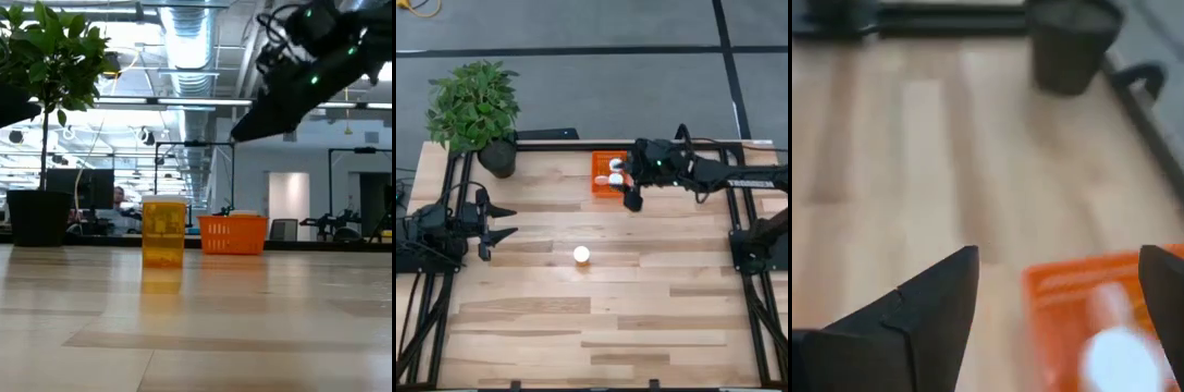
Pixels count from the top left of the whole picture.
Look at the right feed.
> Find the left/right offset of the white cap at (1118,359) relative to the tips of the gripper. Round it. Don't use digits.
Right: four centimetres
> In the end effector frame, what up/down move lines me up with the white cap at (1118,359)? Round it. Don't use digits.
Down: ten centimetres
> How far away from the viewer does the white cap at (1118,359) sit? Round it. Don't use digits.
Twenty centimetres
